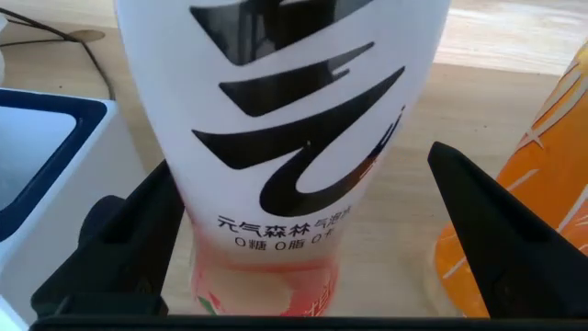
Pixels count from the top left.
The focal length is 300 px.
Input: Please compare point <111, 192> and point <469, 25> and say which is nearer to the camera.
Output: point <111, 192>
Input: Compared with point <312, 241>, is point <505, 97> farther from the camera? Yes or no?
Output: yes
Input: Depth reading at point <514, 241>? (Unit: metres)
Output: approx. 0.078 m
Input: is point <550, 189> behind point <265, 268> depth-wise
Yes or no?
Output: yes
